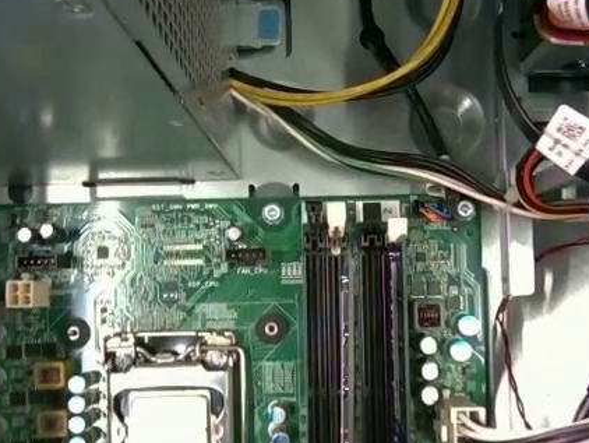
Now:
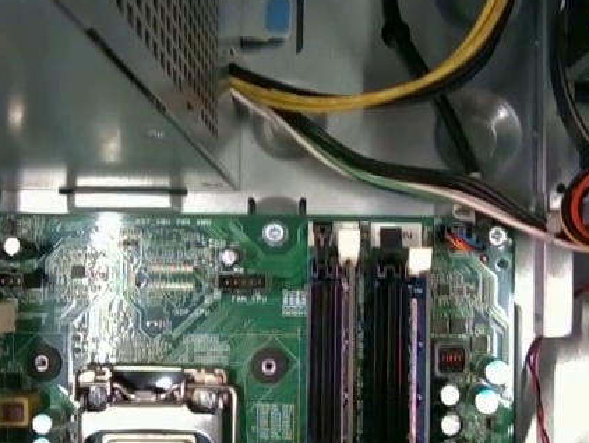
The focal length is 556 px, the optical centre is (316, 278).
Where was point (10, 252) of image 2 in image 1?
[45, 235]
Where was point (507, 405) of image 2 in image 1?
[479, 355]
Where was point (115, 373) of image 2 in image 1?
[137, 339]
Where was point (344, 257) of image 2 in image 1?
[332, 228]
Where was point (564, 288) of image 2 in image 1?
[526, 253]
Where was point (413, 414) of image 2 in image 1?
[396, 363]
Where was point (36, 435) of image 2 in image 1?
[72, 394]
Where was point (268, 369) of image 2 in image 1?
[271, 331]
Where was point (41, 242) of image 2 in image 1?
[69, 228]
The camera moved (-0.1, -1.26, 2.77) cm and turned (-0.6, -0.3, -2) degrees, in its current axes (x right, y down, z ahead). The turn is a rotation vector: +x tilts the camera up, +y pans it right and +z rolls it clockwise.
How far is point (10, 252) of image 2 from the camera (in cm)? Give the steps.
Same point in image 1: (45, 235)
Lens distortion: small
With the camera's turn undone = (45, 235) rotated by (0.6, 0.3, 2) degrees = (50, 220)
Shift in x = 50 - 10 = 40 px
Pixels from centre = 50 - 316 = -266 px
Depth = (focal length * move right - pixels from centre * move ahead) / shift = (556 * (-0.1) - (-266) * 2.77) / 40 = (-55.6 - (-736.82)) / 40 = 681.22 / 40 = 17.0 cm
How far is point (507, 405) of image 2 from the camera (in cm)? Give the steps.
Same point in image 1: (479, 355)
Lens distortion: small
With the camera's turn undone = (479, 355) rotated by (0.6, 0.3, 2) degrees = (479, 355)
Shift in y = 355 - 405 = -50 px
Pixels from centre = 355 - 278 = 77 px
Depth = (focal length * move down - pixels from centre * move ahead) / shift = (556 * (-1.26) - 77 * 2.77) / (-50) = (-700.56 - 213.29) / (-50) = -913.85 / (-50) = 18.3 cm
